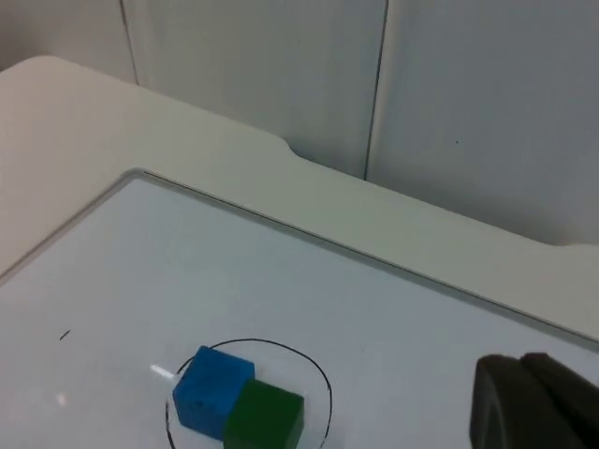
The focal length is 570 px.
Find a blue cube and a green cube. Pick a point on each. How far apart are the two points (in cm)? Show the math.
Blue cube: pixel (207, 392), depth ~ 44.8 cm
Green cube: pixel (267, 415), depth ~ 43.5 cm
Gap in the image plane ~ 5.0 cm
Depth gap = 44.8 - 43.5 = 1.3 cm
Total distance = sqrt(gap in the image plane**2 + depth gap**2) = sqrt(5.0**2 + 1.3**2) = 5.2 cm
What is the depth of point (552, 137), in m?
0.605
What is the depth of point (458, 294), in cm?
59.2
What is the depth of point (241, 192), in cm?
71.3
